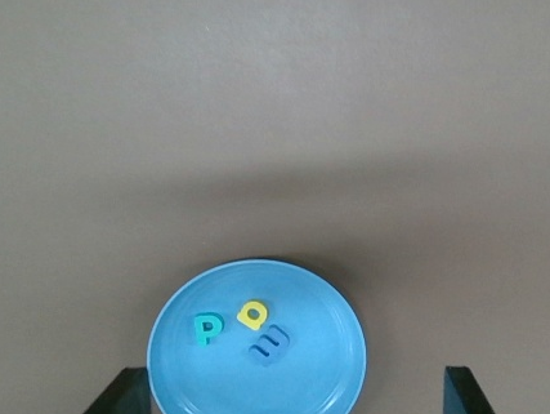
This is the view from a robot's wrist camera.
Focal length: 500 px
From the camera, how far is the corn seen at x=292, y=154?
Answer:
This photo doesn't show any corn.
Less than 30 cm from the camera: is that where the blue plate seen at x=295, y=406 is?
Answer:
Nope
From the spot at x=338, y=18, how far is the spot at x=537, y=370?
Answer:
39.4 cm
